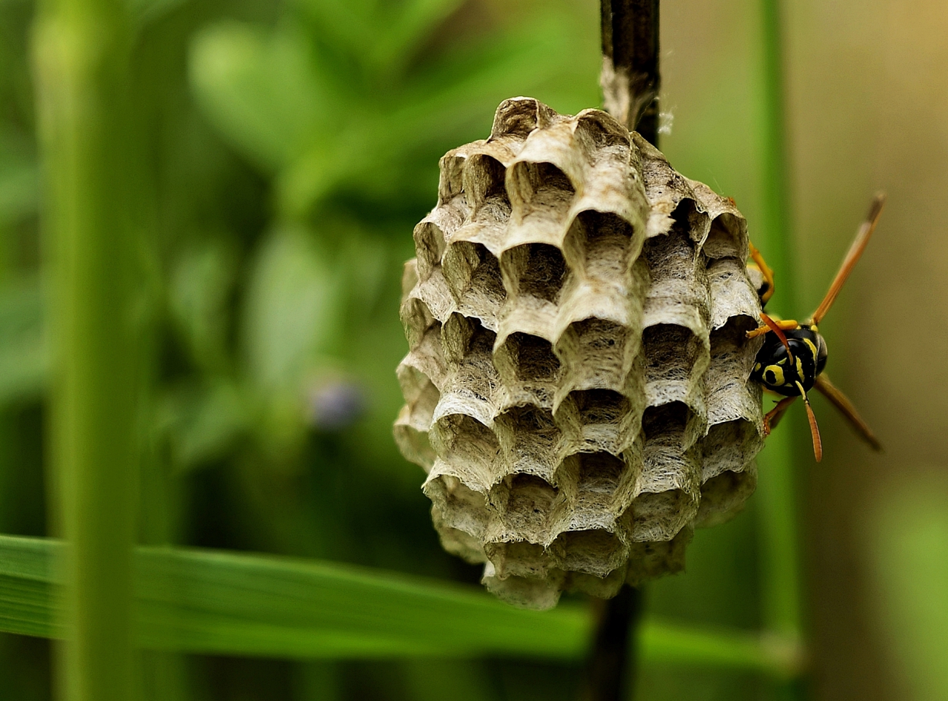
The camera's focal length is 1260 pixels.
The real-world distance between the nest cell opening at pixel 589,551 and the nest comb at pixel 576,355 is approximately 1.4 centimetres.
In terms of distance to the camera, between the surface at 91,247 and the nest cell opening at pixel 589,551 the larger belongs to the nest cell opening at pixel 589,551.
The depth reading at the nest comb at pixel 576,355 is 8.6 centimetres.
